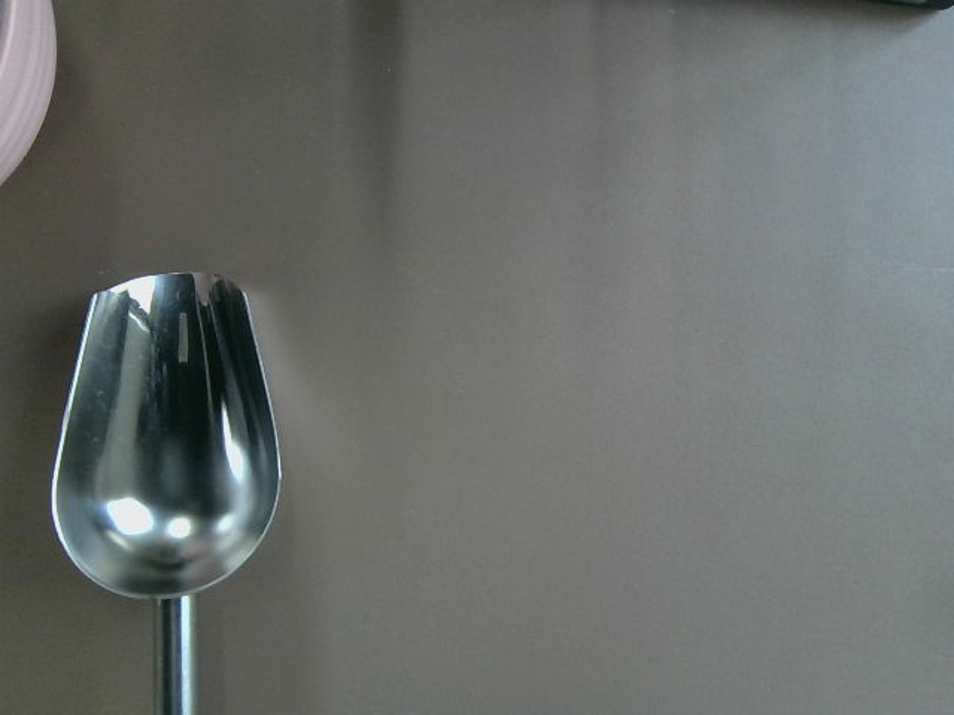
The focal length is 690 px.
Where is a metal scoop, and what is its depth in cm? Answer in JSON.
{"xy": [167, 475], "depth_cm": 31.8}
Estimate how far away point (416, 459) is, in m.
0.36
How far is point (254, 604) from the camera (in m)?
0.35
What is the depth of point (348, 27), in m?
0.35
